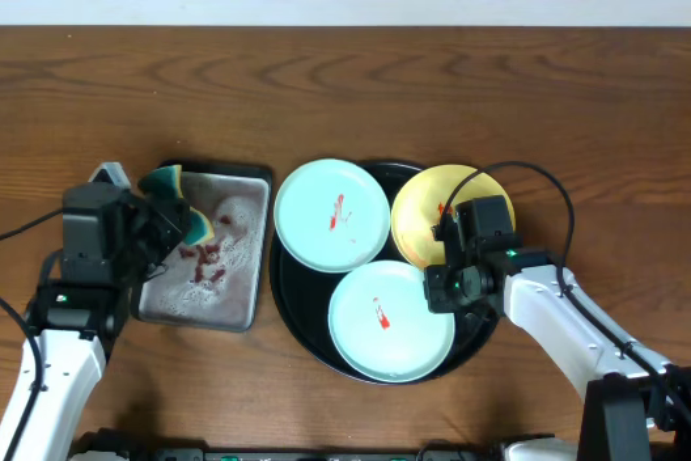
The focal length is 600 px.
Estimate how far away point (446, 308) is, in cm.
80.2
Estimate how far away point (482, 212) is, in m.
0.700
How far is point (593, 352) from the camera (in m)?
0.487
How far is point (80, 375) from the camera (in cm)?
52.0
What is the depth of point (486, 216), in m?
0.699
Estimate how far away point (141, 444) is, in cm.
73.2
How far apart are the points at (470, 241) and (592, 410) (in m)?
0.300
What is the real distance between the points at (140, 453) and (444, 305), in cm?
43.1
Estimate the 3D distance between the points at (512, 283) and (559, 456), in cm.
16.8
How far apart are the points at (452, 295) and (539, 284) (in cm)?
21.2
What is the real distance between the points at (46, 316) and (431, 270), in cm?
49.7
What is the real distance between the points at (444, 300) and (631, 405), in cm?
37.6
